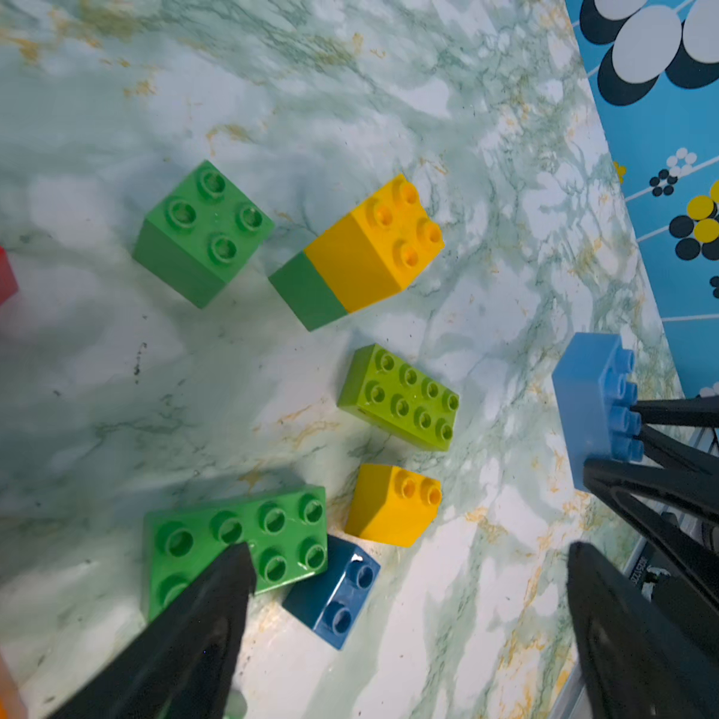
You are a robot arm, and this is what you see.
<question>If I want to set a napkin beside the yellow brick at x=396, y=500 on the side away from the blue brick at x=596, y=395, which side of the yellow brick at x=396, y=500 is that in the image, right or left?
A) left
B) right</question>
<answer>A)</answer>
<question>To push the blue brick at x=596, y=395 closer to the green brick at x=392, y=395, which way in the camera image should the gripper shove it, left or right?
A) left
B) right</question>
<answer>A)</answer>
